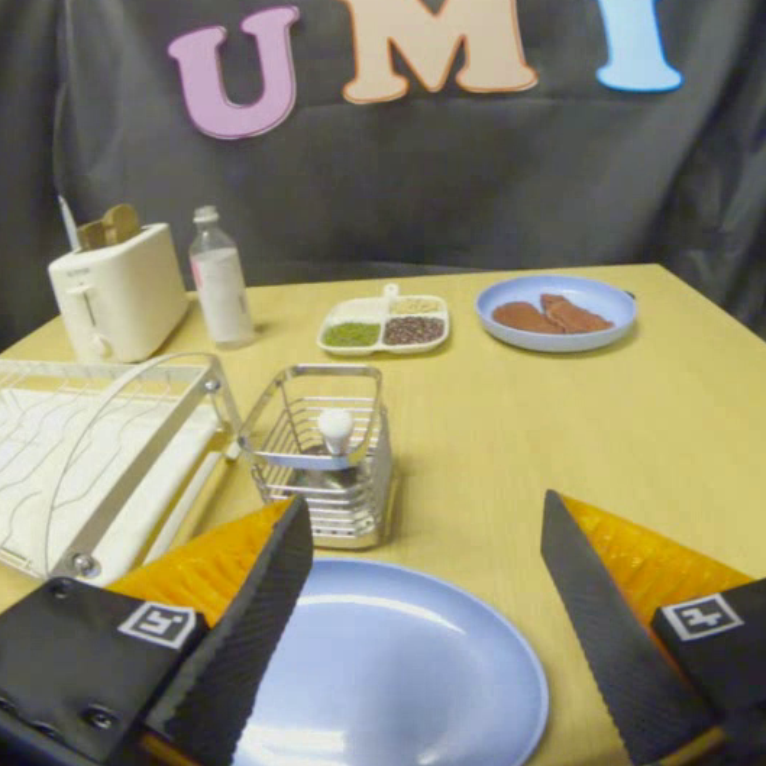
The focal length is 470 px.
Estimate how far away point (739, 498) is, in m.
0.28
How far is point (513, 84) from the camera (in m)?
0.76
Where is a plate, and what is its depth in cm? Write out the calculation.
Pixel: (607, 300)
Endpoints: (478, 314), (636, 314)
Size in the image = 636 - 478 = 158 px
True size ≈ 20.0 cm
Distance from the camera = focal length × true size / size in the image = 470 × 20.0 / 158 = 59.5 cm
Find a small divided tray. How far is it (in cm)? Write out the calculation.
Pixel: (383, 307)
Endpoints: (322, 322), (449, 316)
Size in the image = √((449 - 322)² + (322 - 316)²) = 127 px
True size ≈ 16.6 cm
Distance from the camera = focal length × true size / size in the image = 470 × 16.6 / 127 = 61.4 cm
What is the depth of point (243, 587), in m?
0.09
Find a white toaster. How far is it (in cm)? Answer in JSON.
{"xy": [118, 290], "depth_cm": 50.5}
